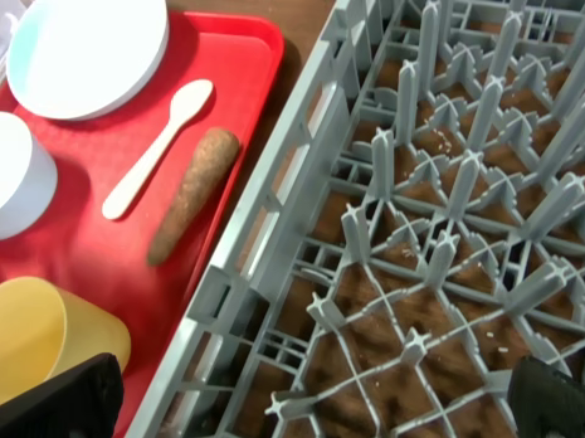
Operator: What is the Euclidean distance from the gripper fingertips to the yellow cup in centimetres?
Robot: 28.2
